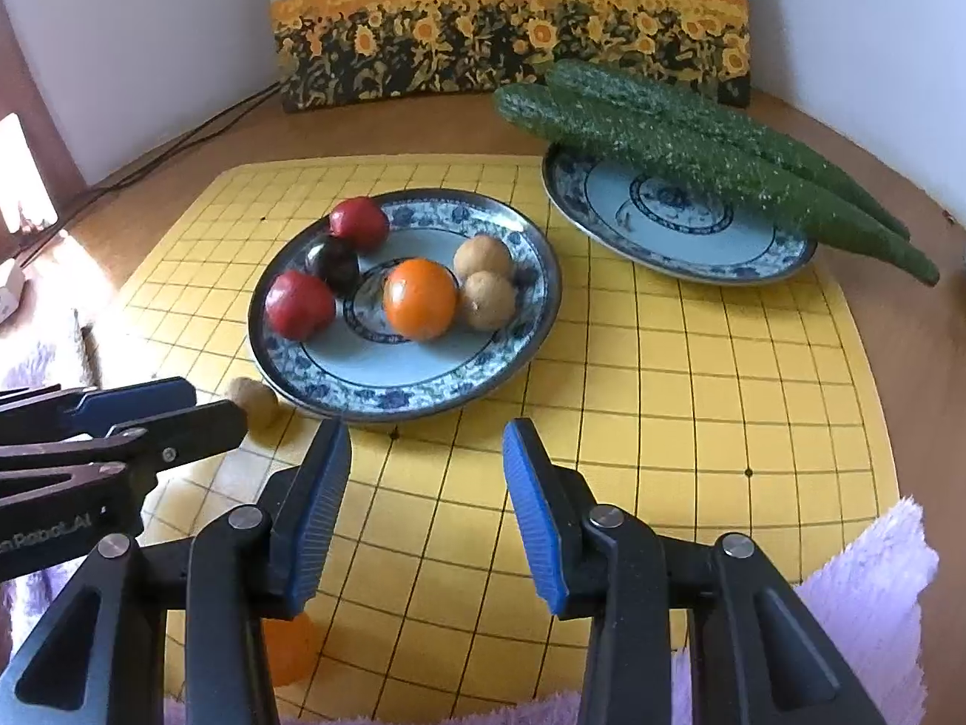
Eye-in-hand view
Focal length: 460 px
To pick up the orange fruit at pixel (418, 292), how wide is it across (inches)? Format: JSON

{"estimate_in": 1.2}

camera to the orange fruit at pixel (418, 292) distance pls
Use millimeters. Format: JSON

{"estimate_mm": 181}

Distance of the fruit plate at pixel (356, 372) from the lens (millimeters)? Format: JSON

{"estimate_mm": 192}

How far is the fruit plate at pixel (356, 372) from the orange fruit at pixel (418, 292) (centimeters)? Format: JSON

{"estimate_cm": 4.4}

